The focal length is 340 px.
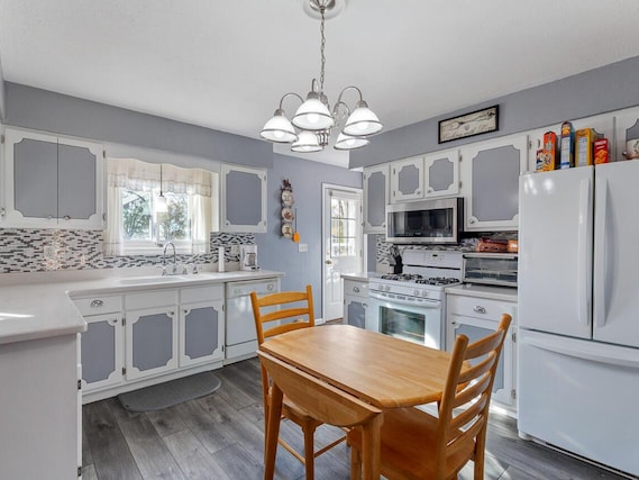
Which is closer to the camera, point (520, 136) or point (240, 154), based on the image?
point (520, 136)

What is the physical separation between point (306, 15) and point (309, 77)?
0.68 metres

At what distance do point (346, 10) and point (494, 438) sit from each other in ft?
8.87

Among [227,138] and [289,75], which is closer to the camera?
[289,75]

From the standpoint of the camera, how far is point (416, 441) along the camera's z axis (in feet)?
4.41

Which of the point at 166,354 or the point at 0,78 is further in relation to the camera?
the point at 166,354

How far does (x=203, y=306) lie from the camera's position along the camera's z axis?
10.4 ft

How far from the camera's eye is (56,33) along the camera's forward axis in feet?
6.33

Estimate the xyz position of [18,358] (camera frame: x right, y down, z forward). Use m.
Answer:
(-1.16, 0.45, 1.29)

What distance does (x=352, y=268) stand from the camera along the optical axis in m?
5.42

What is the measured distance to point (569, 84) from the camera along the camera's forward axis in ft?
8.11

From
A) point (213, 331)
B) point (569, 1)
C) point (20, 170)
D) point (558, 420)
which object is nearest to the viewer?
point (569, 1)

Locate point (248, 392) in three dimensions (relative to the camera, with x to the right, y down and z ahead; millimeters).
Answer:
(-591, 1277, 2818)

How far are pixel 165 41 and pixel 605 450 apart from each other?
11.2 feet

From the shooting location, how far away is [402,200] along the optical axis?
356 centimetres

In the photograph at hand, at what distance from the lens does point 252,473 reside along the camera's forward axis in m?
1.85

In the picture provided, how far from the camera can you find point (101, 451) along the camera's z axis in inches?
79.8

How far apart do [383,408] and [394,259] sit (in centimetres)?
277

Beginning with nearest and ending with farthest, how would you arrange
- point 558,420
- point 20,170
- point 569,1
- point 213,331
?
point 569,1 < point 558,420 < point 20,170 < point 213,331

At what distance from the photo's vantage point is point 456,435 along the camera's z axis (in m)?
1.26

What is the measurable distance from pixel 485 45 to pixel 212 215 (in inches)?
113

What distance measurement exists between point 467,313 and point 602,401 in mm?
940

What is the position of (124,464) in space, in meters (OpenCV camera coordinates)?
(-1.11, 1.28, 1.92)
